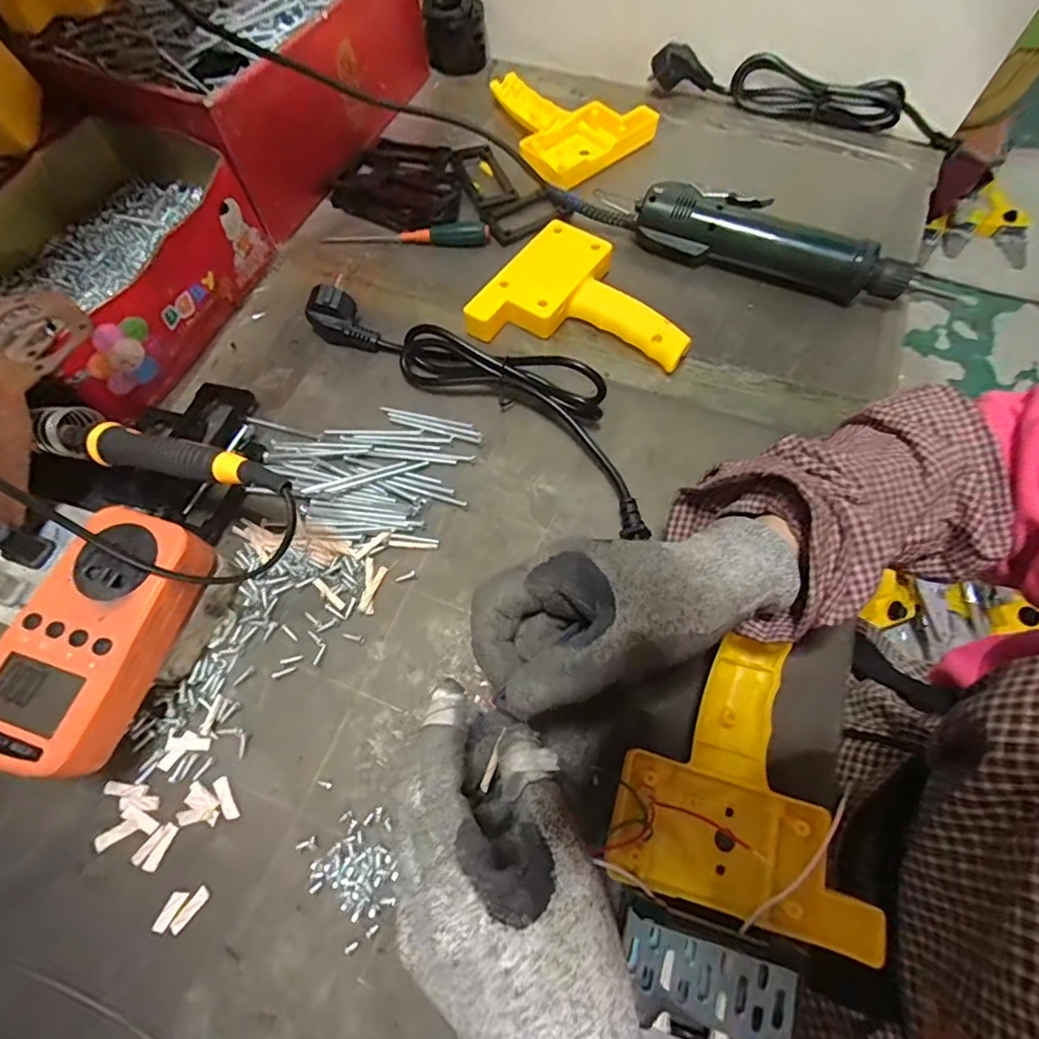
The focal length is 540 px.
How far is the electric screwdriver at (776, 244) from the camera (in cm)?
44.2
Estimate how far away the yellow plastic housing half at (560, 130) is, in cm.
51.8
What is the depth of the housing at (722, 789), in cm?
28.7
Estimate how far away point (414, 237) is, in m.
0.462
